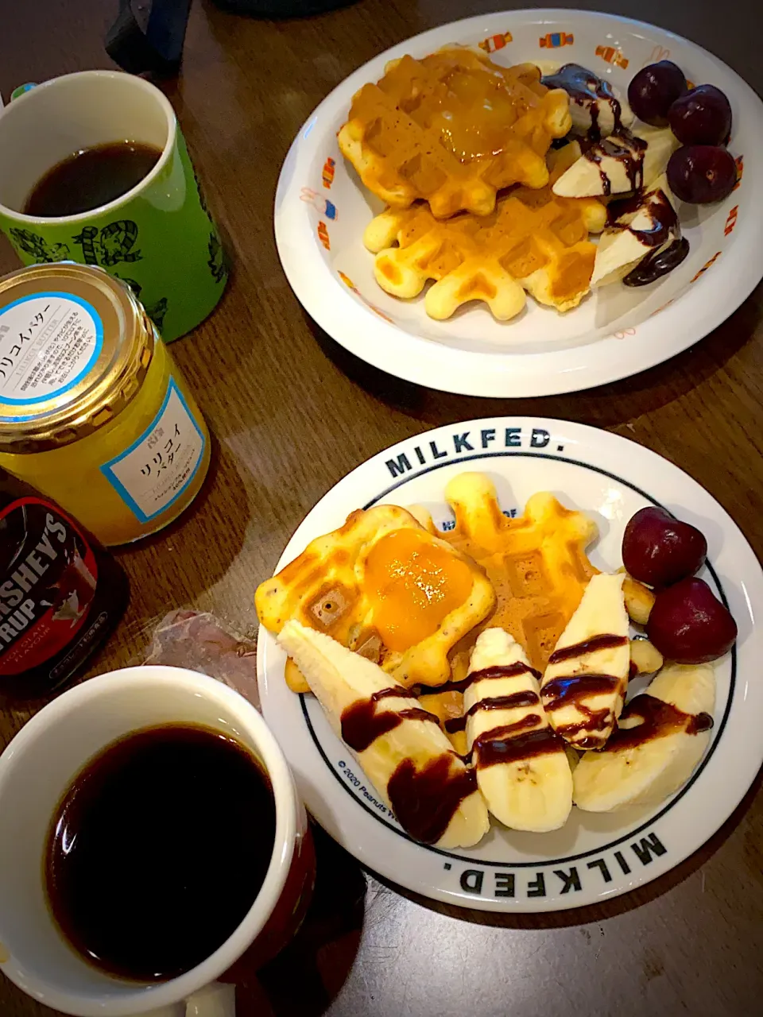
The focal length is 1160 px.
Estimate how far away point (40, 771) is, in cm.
32.2
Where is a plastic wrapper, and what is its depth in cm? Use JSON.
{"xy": [206, 650], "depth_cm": 41.9}
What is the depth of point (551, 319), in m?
0.469
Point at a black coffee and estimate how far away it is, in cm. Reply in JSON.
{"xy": [159, 850], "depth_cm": 34.1}
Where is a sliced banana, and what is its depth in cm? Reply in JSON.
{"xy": [393, 744], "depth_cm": 35.8}
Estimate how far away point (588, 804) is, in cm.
35.4
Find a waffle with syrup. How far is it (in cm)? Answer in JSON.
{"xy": [491, 250], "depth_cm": 47.4}
